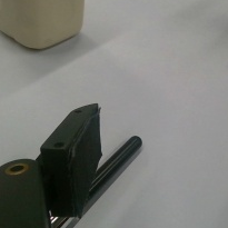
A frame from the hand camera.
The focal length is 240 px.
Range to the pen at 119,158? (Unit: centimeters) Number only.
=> 18.9
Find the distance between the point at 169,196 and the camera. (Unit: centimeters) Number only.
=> 18.3
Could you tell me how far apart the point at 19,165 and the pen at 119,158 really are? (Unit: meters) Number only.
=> 0.119
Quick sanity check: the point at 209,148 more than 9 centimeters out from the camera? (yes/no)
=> Yes
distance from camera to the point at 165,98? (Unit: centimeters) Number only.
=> 25.6
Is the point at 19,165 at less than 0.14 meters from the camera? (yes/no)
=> Yes
